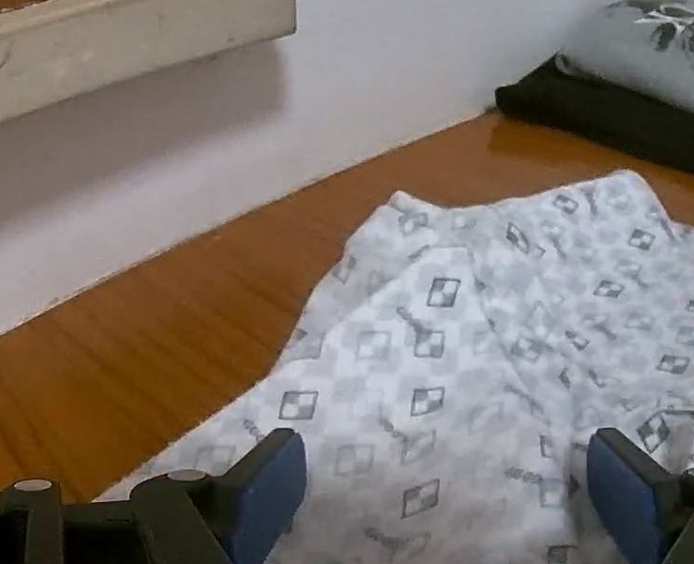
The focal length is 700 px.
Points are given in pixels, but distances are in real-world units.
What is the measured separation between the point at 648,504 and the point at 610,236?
0.174m

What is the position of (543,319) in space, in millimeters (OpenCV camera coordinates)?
(60, 12, 214)

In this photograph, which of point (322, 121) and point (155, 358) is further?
point (322, 121)

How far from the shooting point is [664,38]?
0.424 metres

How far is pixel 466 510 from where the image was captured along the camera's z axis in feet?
0.467

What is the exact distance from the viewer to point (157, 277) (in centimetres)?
27.6

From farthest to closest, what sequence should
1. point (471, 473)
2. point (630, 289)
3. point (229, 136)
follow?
point (229, 136)
point (630, 289)
point (471, 473)

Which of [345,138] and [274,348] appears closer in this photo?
[274,348]

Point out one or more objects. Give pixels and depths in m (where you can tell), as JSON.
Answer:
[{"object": "pale window sill", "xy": [11, 54]}, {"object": "folded black garment", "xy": [668, 139], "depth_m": 0.363}]

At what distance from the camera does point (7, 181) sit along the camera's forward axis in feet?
0.750

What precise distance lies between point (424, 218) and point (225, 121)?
10.0 cm

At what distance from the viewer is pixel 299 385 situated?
18.1 cm

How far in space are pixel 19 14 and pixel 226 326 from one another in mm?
127

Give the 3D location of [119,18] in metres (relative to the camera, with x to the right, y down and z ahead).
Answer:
(-0.072, -0.080, 0.201)

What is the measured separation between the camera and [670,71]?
399mm

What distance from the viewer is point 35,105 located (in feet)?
0.625

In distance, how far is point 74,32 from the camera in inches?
7.54

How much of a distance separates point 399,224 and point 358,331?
6.5 cm
